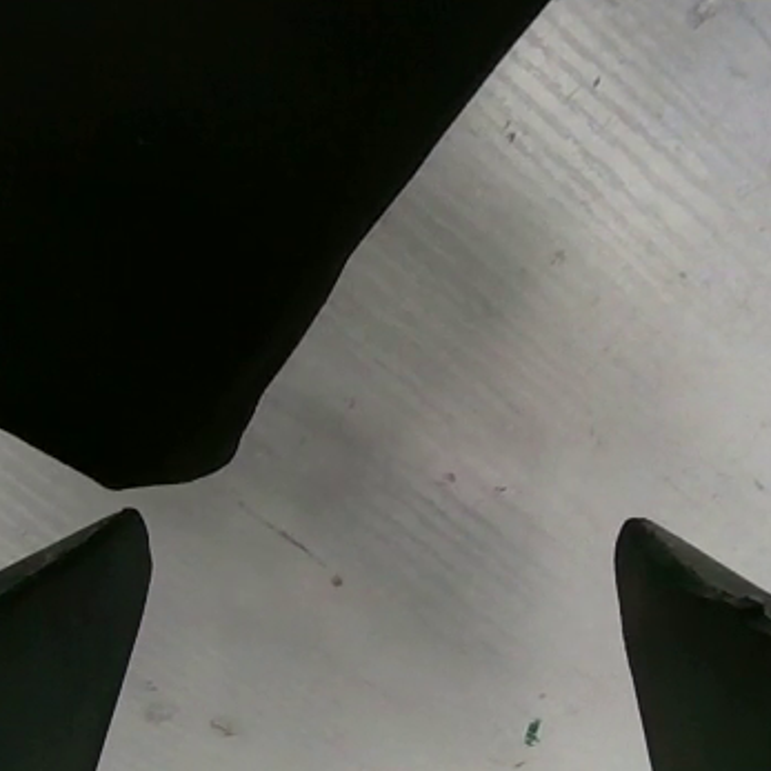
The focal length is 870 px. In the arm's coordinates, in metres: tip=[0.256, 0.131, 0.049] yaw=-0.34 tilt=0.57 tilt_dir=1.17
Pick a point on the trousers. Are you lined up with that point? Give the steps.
Trousers: pixel (36, 163)
Spot straight below the gripper: (380, 469)
Error right in the image ≈ -0.061 m
Error up in the image ≈ 0.061 m
Image right, in the arm's axes = (cos(yaw), sin(yaw)) = (cos(-0.34), sin(-0.34)) = (0.943, -0.333)
Image up, in the arm's axes = (-sin(yaw), cos(yaw)) = (0.333, 0.943)
Move = error right * image right + error up * image up = -0.061 * (0.943, -0.333) + 0.061 * (0.333, 0.943) = (-0.037, 0.078) m
New position = tip + move = (0.256, 0.131) + (-0.037, 0.078) = (0.219, 0.209) m
Distance to move = sqrt((-0.037)^2 + 0.078^2) = 0.086 m
Lined up (within 0.02 m)? 0.086 >= 0.02, so no
